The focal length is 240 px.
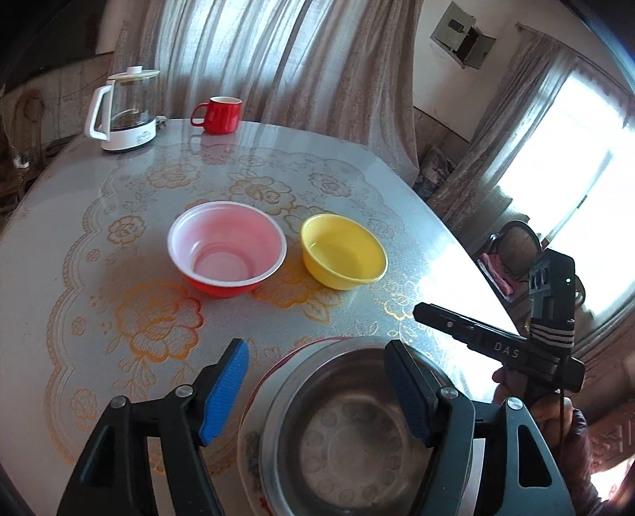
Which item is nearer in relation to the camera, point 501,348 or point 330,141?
point 501,348

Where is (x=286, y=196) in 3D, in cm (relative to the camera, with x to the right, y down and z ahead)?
(-4.8, -13.5, 39.1)

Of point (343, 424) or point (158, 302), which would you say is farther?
point (158, 302)

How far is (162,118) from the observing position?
0.413 m

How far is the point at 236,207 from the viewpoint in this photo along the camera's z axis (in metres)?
0.247

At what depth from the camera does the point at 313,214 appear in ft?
1.261

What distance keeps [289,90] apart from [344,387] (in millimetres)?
1792

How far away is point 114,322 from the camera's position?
0.169 metres

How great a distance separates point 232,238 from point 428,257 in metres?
0.356

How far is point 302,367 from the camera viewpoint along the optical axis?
0.492ft

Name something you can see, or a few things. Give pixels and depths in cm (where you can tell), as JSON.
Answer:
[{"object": "glass kettle", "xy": [122, 115]}, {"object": "red bowl", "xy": [226, 254], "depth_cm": 25.9}, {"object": "round table", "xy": [59, 237]}, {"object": "yellow bowl", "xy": [343, 249], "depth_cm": 33.5}, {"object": "steel bowl", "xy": [349, 436], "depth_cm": 17.0}, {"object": "flowered plate", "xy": [254, 441]}]

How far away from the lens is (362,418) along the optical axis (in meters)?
0.183

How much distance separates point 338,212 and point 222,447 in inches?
14.99

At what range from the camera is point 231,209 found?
0.805ft

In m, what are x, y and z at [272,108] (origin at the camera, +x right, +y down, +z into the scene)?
(-0.294, -1.162, 1.380)

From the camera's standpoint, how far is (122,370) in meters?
0.149

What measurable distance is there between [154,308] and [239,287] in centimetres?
9.5
